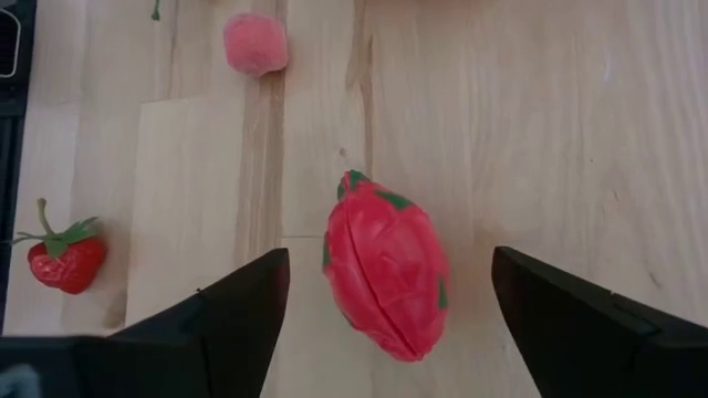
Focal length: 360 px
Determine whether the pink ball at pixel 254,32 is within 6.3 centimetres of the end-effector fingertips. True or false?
False.

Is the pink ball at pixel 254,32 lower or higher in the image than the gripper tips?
Higher.

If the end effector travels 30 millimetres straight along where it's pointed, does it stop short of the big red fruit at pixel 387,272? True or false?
False.

